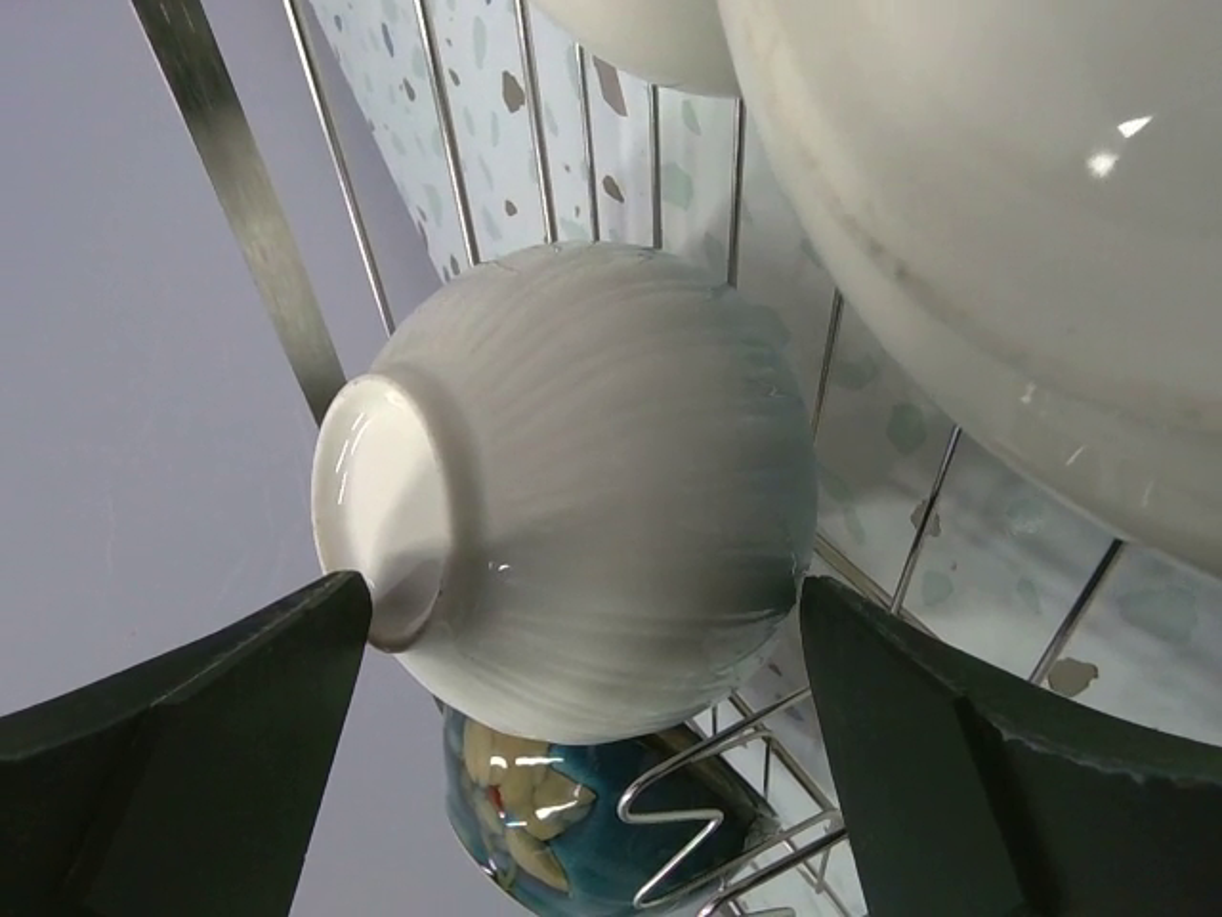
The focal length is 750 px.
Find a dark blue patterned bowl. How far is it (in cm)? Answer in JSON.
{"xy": [531, 803], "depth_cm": 20.4}
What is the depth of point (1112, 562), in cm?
13.9
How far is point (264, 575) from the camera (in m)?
0.447
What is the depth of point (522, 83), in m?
0.268
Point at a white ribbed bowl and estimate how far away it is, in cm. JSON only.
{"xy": [566, 469], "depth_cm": 12.6}
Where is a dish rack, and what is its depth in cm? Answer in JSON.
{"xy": [1058, 587], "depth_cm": 15.2}
